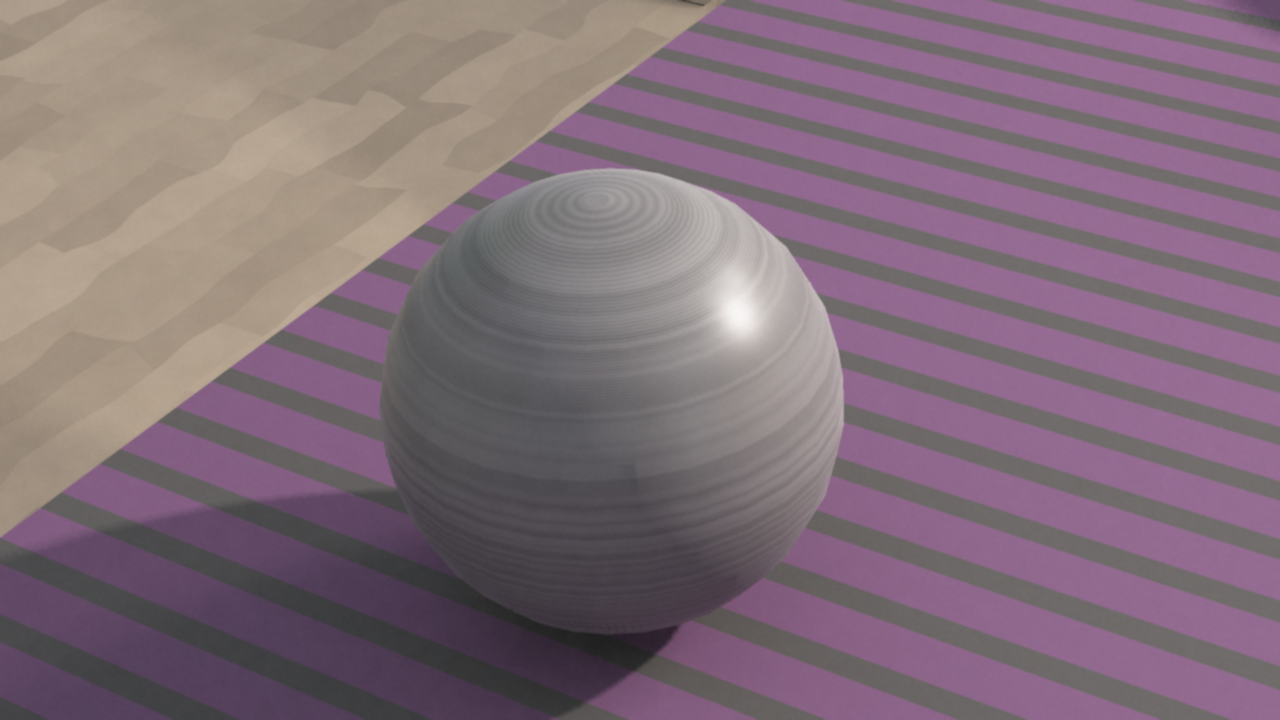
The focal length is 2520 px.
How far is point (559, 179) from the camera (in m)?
0.355
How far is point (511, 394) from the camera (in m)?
0.333
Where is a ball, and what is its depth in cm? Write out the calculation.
Position in the image: (611, 401)
Edges: (482, 209), (739, 594)
Size in the image = √((739 − 482)² + (594 − 209)²) = 463 px
Actual size ≈ 6.5 cm
Depth = focal length × actual size ÷ size in the image = 2520 × 6.5 ÷ 463 = 35.4 cm
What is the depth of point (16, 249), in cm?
185.2
